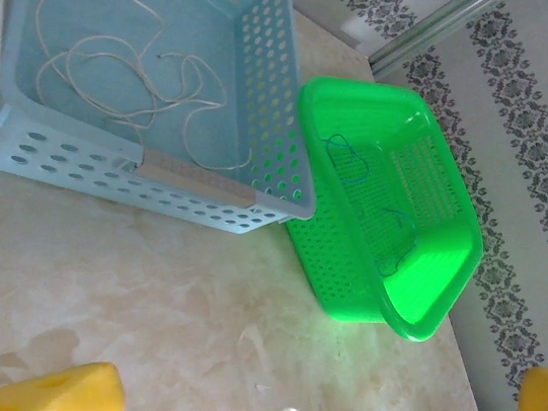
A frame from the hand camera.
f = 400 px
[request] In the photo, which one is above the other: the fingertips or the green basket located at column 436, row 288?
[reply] the green basket located at column 436, row 288
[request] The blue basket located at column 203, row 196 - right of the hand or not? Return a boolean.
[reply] false
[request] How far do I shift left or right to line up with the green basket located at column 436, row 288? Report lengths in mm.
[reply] right: 133 mm
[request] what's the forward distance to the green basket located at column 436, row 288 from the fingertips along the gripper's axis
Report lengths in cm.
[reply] 32.0 cm
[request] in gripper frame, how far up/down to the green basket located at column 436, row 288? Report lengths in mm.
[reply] down: 179 mm
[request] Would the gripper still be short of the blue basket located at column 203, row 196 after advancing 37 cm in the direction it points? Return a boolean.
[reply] false
